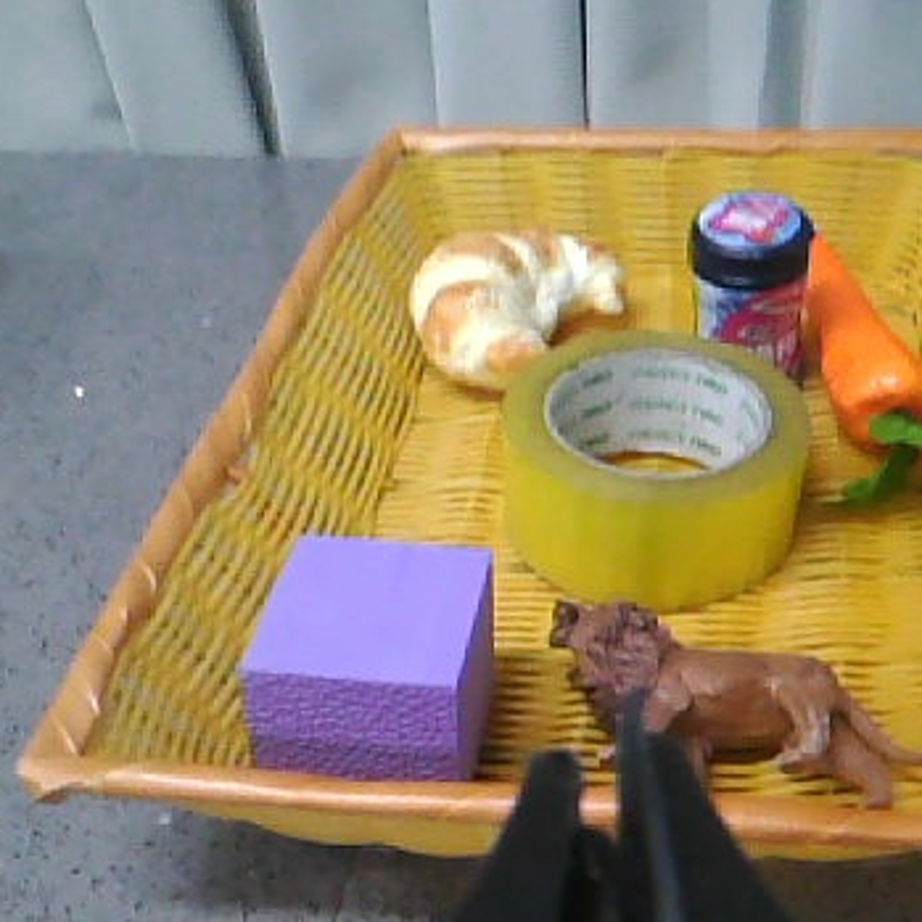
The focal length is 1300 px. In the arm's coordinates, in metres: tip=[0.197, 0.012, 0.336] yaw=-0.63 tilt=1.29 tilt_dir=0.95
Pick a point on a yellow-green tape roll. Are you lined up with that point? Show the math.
Yellow-green tape roll: pixel (661, 540)
Spot straight below the gripper: below the image
Error right in the image ≈ 0.010 m
Error up in the image ≈ 0.261 m
Image right, in the arm's axes = (cos(yaw), sin(yaw)) = (cos(-0.63), sin(-0.63)) = (0.808, -0.589)
Image up, in the arm's axes = (-sin(yaw), cos(yaw)) = (0.589, 0.808)
Move = error right × image right + error up × image up = 0.010 × (0.808, -0.589) + 0.261 × (0.589, 0.808) = (0.162, 0.205) m
New position = tip + move = (0.197, 0.012) + (0.162, 0.205) = (0.359, 0.217) m
Length of the move = √(0.162² + 0.205²) = 0.261 m
Lined up (within 0.02 m)? 0.261 ≥ 0.02, so no
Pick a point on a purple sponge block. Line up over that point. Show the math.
Purple sponge block: pixel (368, 667)
Spot straight below the gripper: below the image
Error right in the image ≈ -0.072 m
Error up in the image ≈ 0.178 m
Image right, in the arm's axes = (cos(yaw), sin(yaw)) = (cos(-0.63), sin(-0.63)) = (0.808, -0.589)
Image up, in the arm's axes = (-sin(yaw), cos(yaw)) = (0.589, 0.808)
Move = error right × image right + error up × image up = -0.072 × (0.808, -0.589) + 0.178 × (0.589, 0.808) = (0.047, 0.186) m
New position = tip + move = (0.197, 0.012) + (0.047, 0.186) = (0.244, 0.198) m
Length of the move = √(0.047² + 0.186²) = 0.192 m
Lined up before the move (within 0.02 m)? 0.192 ≥ 0.02, so no
